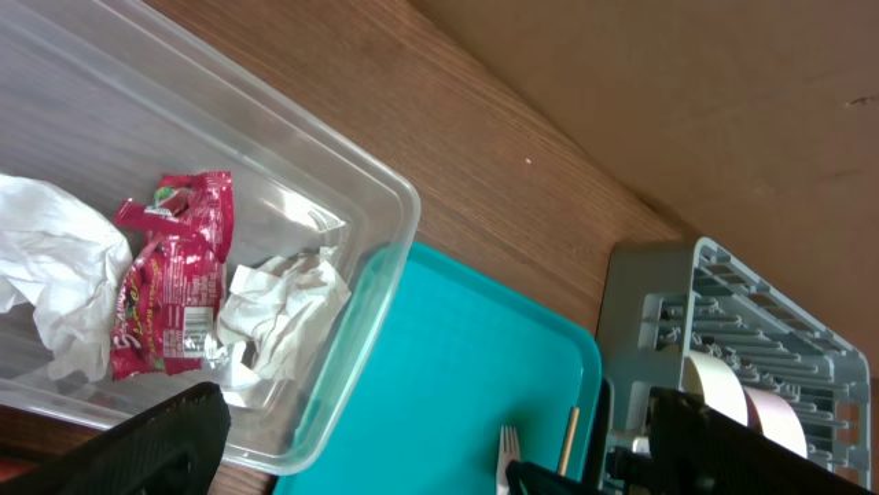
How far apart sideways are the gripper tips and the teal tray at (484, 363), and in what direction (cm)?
right: 4.2
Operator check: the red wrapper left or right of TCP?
left
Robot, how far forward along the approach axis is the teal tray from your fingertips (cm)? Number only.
26.7
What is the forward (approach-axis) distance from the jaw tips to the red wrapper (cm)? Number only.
17.2
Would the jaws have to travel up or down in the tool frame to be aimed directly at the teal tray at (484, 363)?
down
